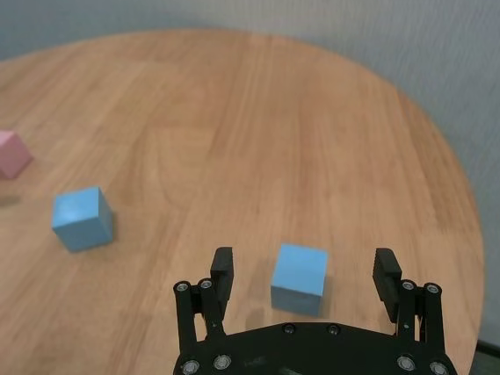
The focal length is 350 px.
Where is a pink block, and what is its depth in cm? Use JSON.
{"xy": [14, 155], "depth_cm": 30.0}
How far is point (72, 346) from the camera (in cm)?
20.4
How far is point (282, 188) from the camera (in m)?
0.296
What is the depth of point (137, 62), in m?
0.454
